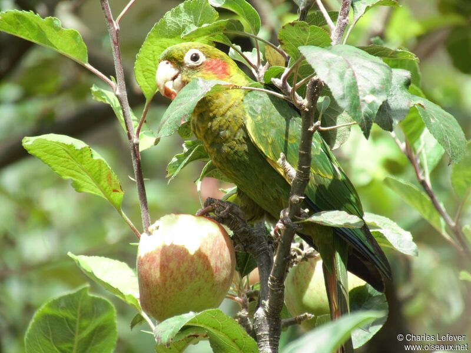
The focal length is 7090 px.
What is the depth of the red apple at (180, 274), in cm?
429.7
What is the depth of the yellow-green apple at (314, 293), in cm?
437.7
